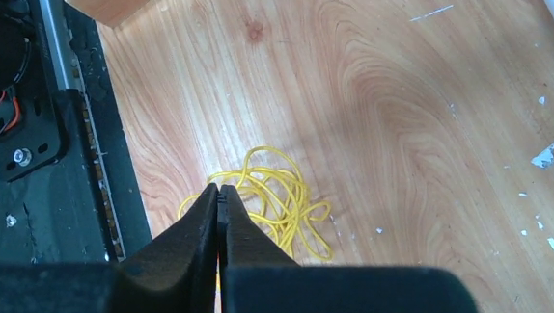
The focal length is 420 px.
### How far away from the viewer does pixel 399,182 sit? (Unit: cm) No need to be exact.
23 centimeters

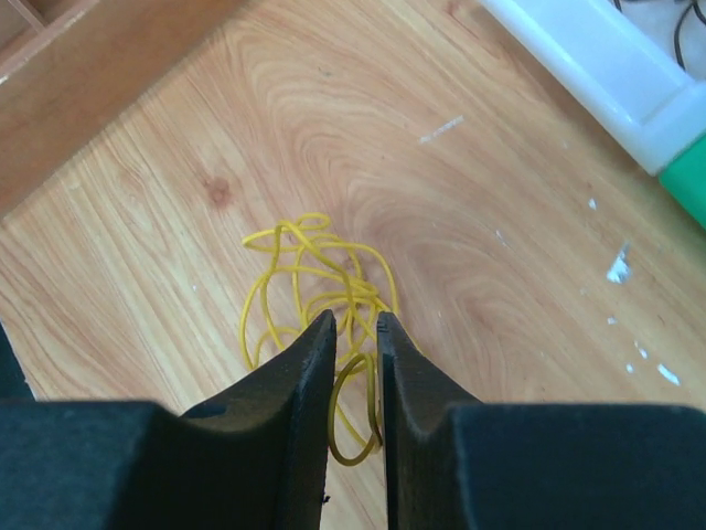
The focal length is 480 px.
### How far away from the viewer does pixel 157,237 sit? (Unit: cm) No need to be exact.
22 centimeters

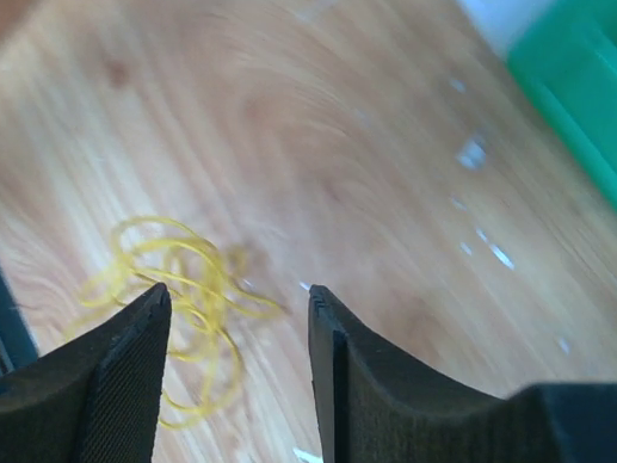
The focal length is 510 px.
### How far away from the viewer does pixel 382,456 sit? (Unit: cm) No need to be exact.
7 centimeters

